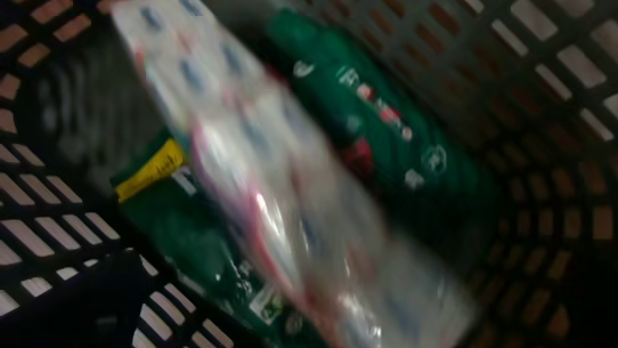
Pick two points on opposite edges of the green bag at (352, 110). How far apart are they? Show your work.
Physical size: about 24.2 cm
Edges: (267, 27), (488, 243)
Size in the image = sqrt((488 - 267)^2 + (243 - 27)^2) = 309 px
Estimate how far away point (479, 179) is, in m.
0.269
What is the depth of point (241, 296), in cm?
22.1
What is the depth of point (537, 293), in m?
0.230
